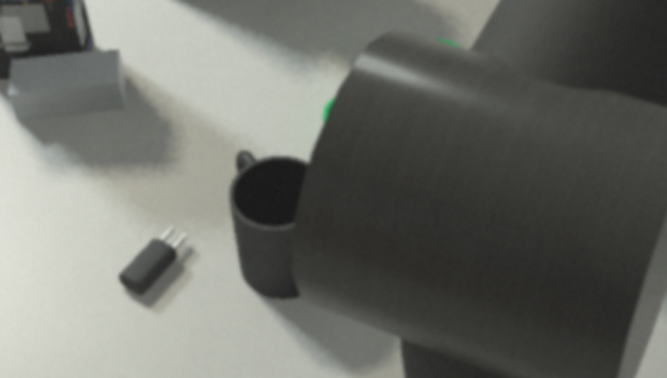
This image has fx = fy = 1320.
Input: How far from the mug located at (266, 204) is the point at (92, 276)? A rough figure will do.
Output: Roughly 144 mm.
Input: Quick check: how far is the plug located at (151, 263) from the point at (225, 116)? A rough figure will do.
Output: Roughly 172 mm.
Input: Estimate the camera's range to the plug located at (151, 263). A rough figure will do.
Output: Roughly 1001 mm.
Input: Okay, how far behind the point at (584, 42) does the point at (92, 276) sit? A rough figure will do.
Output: Roughly 569 mm.
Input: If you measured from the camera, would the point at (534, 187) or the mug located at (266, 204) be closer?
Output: The point at (534, 187).
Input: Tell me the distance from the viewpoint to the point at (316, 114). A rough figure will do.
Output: Roughly 1115 mm.
